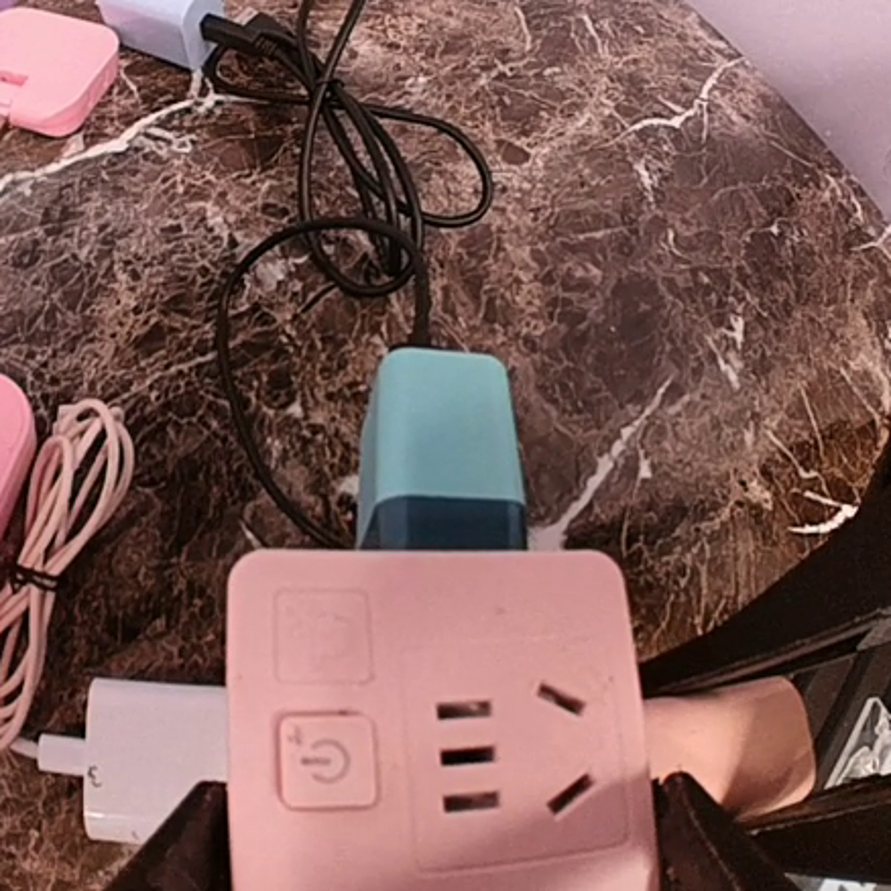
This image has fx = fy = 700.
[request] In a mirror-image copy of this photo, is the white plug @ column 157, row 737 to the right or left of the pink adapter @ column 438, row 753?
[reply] right
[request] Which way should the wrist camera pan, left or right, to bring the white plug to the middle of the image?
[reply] left
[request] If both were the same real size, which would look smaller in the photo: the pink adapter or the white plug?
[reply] the white plug
